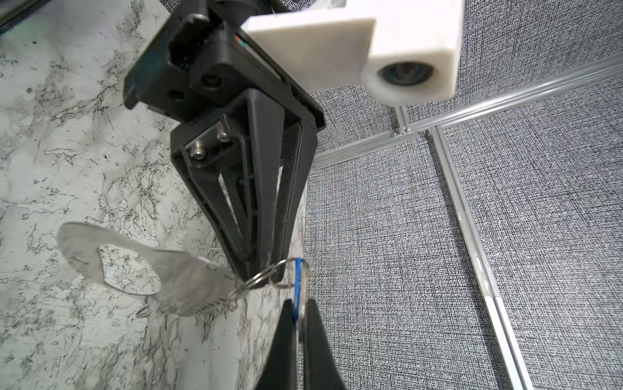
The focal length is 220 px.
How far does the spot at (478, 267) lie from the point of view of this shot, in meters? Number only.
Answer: 0.49
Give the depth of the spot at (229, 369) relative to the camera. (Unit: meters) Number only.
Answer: 0.41
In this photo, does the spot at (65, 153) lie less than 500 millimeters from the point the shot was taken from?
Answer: Yes
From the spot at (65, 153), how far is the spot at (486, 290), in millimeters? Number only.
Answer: 761
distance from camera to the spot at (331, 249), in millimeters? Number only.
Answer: 738
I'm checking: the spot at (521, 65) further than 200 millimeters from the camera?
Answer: Yes
